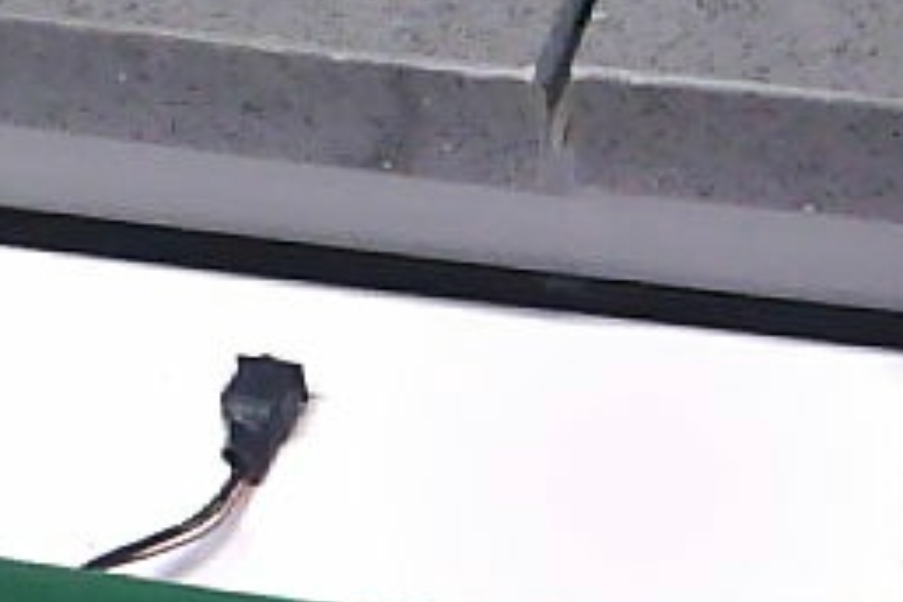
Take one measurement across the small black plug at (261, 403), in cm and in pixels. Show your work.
Actual size ≈ 3.6 cm
Opposite edges: (231, 464), (283, 360)
Size in pixels = √((283 - 231)² + (464 - 360)²) = 116 px
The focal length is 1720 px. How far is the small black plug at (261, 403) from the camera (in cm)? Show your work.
Distance = focal length × actual size / size in pixels = 1720 × 3.6 / 116 = 53.4 cm
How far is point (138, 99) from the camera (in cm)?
50.4
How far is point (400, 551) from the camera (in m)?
0.480
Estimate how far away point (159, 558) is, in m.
0.481
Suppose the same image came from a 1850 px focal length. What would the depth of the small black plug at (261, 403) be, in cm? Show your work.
Distance = focal length × actual size / size in pixels = 1850 × 3.6 / 116 = 57.4 cm
